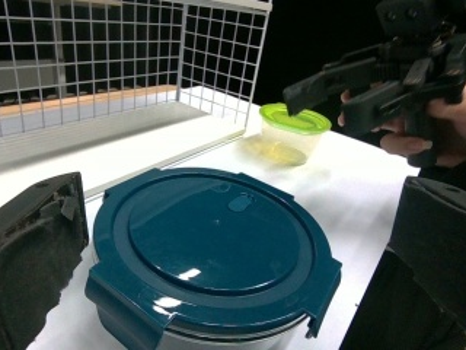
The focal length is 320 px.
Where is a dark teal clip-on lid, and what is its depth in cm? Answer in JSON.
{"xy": [214, 247], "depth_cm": 18.2}
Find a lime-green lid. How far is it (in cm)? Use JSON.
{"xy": [310, 121], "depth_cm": 45.6}
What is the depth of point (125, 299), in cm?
14.5
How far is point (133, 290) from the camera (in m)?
0.15
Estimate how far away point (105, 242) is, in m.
0.17
